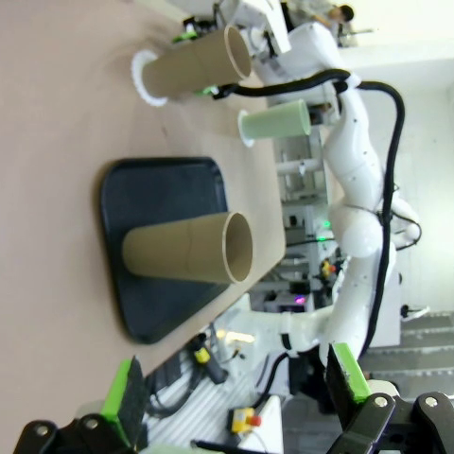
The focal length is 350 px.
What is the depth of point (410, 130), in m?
4.059
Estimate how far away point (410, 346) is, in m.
4.064
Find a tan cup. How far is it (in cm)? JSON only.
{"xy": [205, 248], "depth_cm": 37.2}
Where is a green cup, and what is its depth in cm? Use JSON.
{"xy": [283, 120], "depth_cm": 77.1}
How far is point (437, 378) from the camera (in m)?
3.539
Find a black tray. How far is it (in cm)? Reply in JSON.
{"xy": [145, 191], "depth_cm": 50.0}
